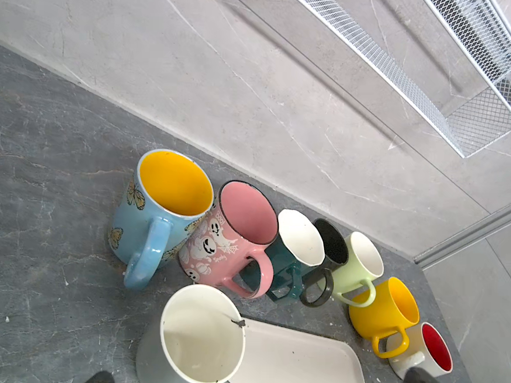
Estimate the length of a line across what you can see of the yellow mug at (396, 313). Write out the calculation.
True span ≈ 11.4 cm
Edge pixels: (365, 338), (414, 299)
Span in pixels = √((414 - 365)² + (338 - 299)²) = 63 px
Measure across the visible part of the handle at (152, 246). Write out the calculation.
True span ≈ 7.3 cm
Edge pixels: (130, 288), (167, 219)
Span in pixels = √((167 - 130)² + (288 - 219)²) = 78 px
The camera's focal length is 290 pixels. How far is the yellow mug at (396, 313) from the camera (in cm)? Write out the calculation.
Depth = focal length × true span / span in pixels = 290 × 11.4 / 63 = 52.5 cm
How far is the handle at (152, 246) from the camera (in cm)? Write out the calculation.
Depth = focal length × true span / span in pixels = 290 × 7.3 / 78 = 27.1 cm
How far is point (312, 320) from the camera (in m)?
0.495
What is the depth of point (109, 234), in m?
0.340
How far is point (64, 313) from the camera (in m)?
0.286
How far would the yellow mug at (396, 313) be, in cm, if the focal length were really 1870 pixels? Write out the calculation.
Depth = focal length × true span / span in pixels = 1870 × 11.4 / 63 = 338.4 cm
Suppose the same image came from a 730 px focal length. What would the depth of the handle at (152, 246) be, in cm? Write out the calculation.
Depth = focal length × true span / span in pixels = 730 × 7.3 / 78 = 68.3 cm
